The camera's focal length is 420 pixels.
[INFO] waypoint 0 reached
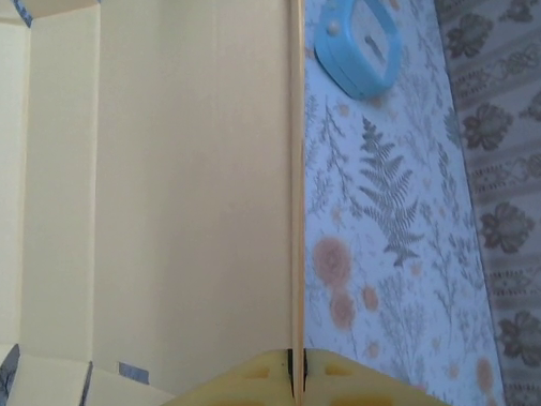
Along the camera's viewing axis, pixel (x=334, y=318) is 34 centimeters out.
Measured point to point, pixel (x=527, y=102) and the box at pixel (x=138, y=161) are 53 centimeters apart.
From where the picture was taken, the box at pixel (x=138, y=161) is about 18 centimeters away.
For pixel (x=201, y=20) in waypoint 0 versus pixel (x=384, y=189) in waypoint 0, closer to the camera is pixel (x=201, y=20) in waypoint 0.
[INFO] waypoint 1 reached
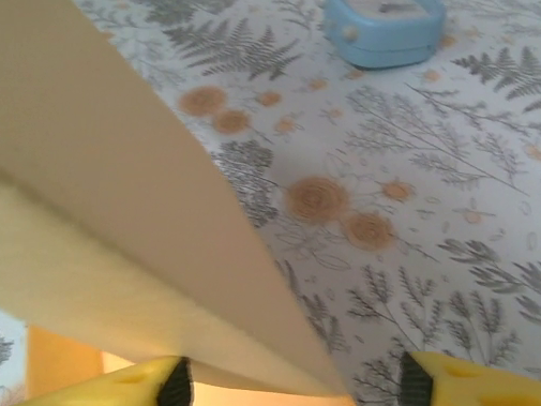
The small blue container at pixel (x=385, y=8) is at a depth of 36 centimeters.
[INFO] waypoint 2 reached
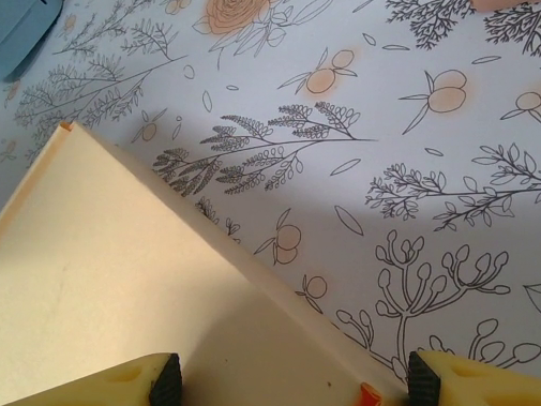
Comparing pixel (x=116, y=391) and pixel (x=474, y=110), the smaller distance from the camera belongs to pixel (x=116, y=391).
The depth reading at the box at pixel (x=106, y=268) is 12 centimeters.
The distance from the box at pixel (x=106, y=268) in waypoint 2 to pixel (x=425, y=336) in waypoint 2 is 9 centimeters.
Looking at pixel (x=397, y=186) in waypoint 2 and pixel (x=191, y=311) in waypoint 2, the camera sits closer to pixel (x=191, y=311) in waypoint 2.
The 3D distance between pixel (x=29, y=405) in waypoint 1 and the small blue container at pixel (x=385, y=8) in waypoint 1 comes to 38 centimeters.
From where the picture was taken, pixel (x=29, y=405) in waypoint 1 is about 7 centimeters away.
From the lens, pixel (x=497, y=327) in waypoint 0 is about 53 centimeters away.
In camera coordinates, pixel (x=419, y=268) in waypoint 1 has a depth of 23 centimeters.
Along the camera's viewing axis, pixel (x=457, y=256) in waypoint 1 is 23 centimeters out.
